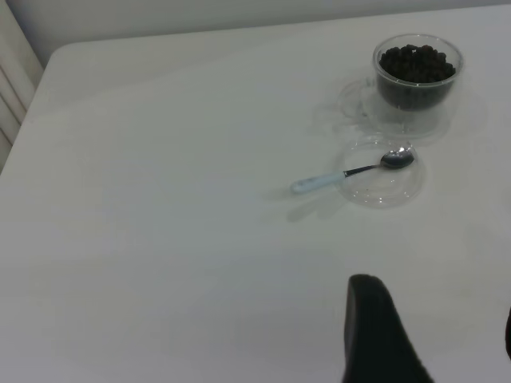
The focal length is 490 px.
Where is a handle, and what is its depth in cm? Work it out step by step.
Location: (302, 187)
Edges: (290, 189), (345, 176)
Apparent size = sqrt((345 - 290)^2 + (189 - 176)^2) = 57 px
Physical size: about 5.7 cm
Depth = focal length * physical size / apparent size = 490 * 5.7 / 57 = 49.0 cm
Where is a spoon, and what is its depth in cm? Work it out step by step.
Location: (398, 159)
Edges: (294, 193), (412, 154)
Apparent size = sqrt((412 - 294)^2 + (193 - 154)^2) = 124 px
Physical size: about 13.0 cm
Depth = focal length * physical size / apparent size = 490 * 13.0 / 124 = 51.4 cm
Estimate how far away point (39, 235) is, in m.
0.48
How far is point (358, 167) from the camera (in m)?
0.50
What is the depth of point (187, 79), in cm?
61.5
